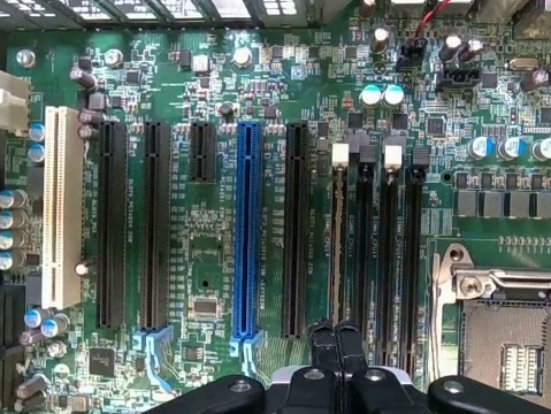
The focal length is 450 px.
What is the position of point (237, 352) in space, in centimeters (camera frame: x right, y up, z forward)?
(-1.5, -5.9, 18.4)

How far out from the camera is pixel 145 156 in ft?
0.637

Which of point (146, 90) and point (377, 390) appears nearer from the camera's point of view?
point (377, 390)

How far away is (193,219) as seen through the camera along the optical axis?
0.663 feet

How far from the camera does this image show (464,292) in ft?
0.594

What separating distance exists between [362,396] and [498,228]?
0.381 ft

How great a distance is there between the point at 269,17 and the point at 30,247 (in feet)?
0.485

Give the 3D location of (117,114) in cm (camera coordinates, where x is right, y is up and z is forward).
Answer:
(-7.0, 4.2, 20.6)

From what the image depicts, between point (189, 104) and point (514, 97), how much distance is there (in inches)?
5.47

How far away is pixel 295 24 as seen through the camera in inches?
7.63

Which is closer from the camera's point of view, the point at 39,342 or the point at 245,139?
the point at 245,139

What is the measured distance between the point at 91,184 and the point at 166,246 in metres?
0.045

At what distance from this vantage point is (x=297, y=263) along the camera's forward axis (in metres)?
0.187

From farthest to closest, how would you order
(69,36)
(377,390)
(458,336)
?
(69,36), (458,336), (377,390)

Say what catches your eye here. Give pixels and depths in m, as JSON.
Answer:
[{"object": "white end clip", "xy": [339, 155], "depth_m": 0.175}, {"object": "motherboard", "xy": [206, 263], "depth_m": 0.201}, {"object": "empty CPU socket", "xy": [522, 350], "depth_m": 0.182}]

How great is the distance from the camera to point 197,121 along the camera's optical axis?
0.191 meters

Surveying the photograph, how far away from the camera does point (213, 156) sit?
7.76 inches

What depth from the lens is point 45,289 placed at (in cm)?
19.5
